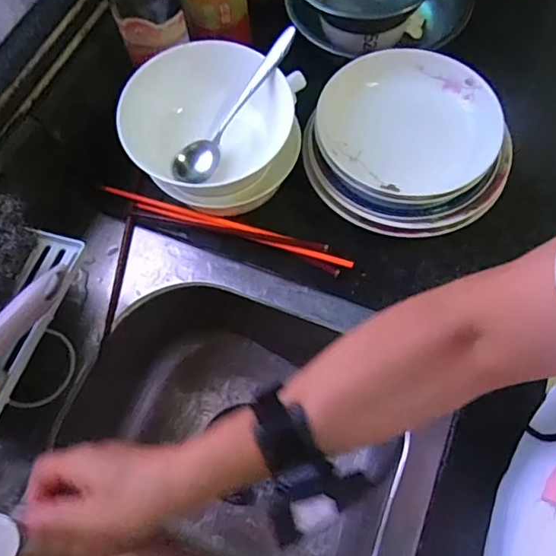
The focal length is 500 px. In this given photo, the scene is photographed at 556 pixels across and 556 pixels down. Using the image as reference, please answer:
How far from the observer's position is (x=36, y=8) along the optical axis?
45.7 centimetres

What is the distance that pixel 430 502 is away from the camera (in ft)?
1.401

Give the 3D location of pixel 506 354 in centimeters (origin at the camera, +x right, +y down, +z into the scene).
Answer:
(13.8, 4.6, 30.1)

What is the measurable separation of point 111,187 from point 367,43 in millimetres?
333

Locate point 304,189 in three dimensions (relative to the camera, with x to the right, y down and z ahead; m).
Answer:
(0.029, -0.096, 0.551)

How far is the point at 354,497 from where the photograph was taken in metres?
0.343

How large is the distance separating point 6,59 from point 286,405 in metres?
0.379

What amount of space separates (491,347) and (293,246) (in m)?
0.251

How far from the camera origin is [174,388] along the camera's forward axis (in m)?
0.625

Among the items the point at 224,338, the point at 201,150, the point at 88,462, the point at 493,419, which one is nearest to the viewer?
the point at 88,462

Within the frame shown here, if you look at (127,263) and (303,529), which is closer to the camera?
(303,529)

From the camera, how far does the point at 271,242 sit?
0.519 metres

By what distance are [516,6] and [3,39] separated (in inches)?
25.24

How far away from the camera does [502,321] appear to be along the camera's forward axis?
292 mm

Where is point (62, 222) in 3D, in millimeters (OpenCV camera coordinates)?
(-221, -57, 525)

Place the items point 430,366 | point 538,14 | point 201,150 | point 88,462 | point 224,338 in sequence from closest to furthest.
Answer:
point 430,366 → point 88,462 → point 201,150 → point 224,338 → point 538,14

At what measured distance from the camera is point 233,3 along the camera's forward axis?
54.0 centimetres

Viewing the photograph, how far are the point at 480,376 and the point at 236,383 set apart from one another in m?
0.364

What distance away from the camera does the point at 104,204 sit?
55.2 cm

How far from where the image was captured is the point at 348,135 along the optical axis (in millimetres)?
509

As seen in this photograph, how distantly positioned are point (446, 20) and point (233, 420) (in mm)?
576

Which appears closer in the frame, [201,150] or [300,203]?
[201,150]
